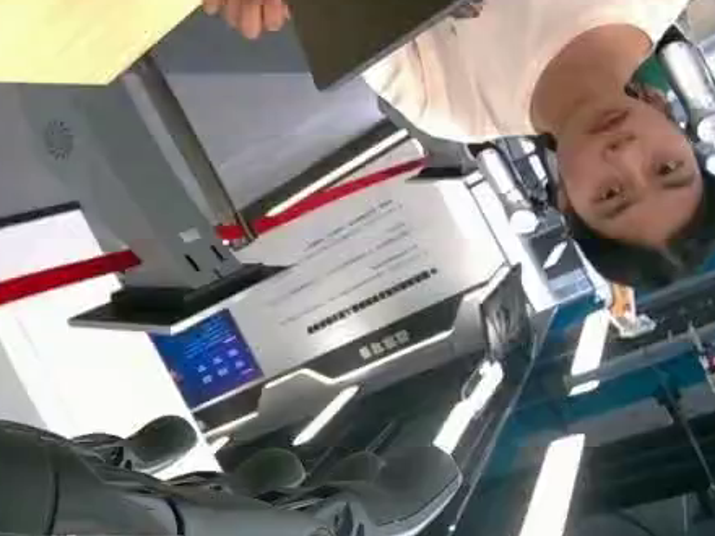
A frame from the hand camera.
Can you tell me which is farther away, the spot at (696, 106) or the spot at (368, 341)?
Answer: Probably the spot at (368, 341).
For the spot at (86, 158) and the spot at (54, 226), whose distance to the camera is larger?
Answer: The spot at (54, 226), by depth.
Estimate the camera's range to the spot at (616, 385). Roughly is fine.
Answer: Close to 15 feet.
